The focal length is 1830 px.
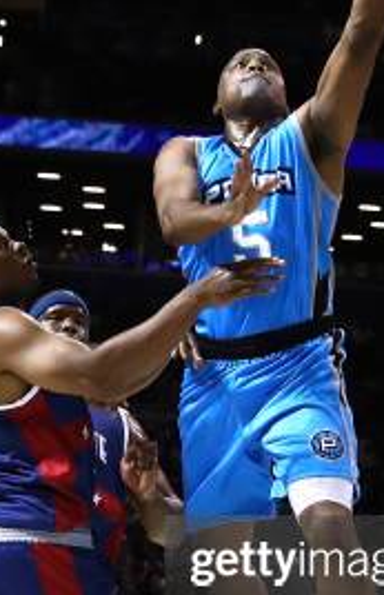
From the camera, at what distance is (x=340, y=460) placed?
5293 mm

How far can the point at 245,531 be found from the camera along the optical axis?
5.59 m

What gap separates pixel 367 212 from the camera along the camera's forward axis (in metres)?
36.3

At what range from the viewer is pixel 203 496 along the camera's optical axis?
5.51 m

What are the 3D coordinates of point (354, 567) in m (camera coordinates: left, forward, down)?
(-0.46, 5.21, 0.77)

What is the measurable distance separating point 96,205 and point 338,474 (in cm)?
2971

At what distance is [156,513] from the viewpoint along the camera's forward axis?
601 centimetres

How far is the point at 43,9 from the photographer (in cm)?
3389

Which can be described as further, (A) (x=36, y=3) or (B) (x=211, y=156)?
(A) (x=36, y=3)

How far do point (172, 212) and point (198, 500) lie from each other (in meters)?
0.89

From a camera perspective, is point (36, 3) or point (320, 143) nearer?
point (320, 143)

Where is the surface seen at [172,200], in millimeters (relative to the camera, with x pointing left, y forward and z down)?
(58, 5376, -282)

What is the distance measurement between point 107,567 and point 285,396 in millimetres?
799

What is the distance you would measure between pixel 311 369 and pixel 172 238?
577 millimetres

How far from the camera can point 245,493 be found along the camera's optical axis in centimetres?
548

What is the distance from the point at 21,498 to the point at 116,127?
1041 inches

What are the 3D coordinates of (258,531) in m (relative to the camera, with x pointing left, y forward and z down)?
(-0.22, 6.13, 0.79)

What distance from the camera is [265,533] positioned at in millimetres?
6767

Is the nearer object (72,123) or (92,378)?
(92,378)

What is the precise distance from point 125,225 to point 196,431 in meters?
30.1

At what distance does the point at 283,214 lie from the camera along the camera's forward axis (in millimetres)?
5445
